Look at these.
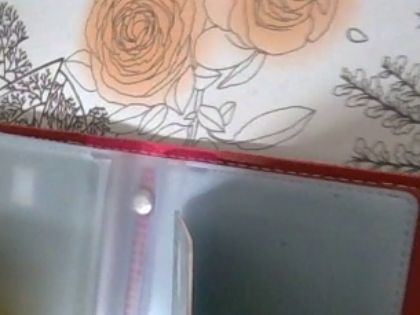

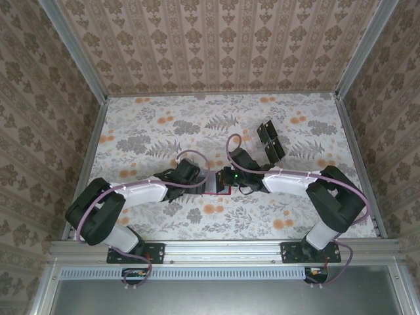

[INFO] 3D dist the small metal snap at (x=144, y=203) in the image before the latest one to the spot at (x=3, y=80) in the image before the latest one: 0.073 m
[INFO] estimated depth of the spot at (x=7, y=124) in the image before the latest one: 0.172 m
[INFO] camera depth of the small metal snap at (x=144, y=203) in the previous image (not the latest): 0.140 m
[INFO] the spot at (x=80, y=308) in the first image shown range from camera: 0.147 m
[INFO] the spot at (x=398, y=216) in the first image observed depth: 0.111 m
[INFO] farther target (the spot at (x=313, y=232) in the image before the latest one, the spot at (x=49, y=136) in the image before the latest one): the spot at (x=49, y=136) in the image before the latest one
